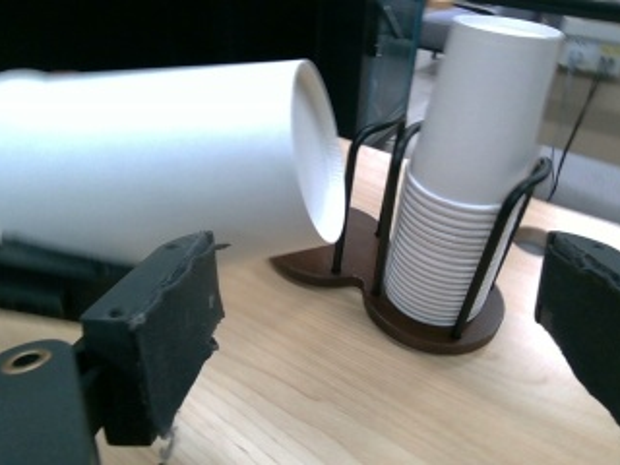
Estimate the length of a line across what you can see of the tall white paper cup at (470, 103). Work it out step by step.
Real span ≈ 5.6 cm
Edges: (435, 93), (536, 124)
Span in pixels = √((536 − 435)² + (124 − 93)²) = 106 px
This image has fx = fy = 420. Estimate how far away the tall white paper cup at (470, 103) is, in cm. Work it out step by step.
Distance = focal length × real span / span in pixels = 420 × 5.6 / 106 = 22.2 cm
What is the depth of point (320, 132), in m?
0.132
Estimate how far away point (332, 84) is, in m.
1.514
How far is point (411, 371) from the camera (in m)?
0.274
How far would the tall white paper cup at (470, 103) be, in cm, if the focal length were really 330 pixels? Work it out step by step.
Distance = focal length × real span / span in pixels = 330 × 5.6 / 106 = 17.4 cm
